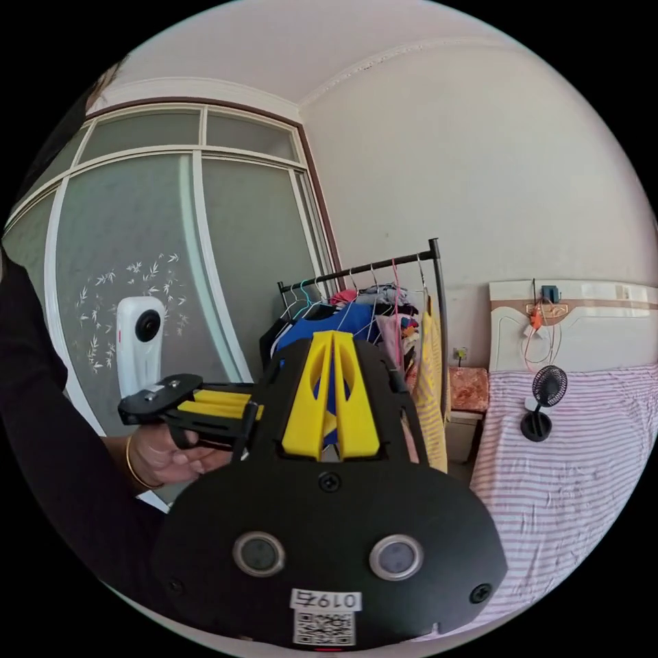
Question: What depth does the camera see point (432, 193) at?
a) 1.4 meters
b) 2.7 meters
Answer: a) 1.4 meters

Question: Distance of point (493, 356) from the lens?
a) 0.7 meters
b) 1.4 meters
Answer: b) 1.4 meters

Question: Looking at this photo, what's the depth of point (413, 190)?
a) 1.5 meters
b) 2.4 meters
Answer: a) 1.5 meters

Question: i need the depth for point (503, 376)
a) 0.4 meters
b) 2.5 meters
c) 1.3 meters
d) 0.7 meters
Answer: c) 1.3 meters

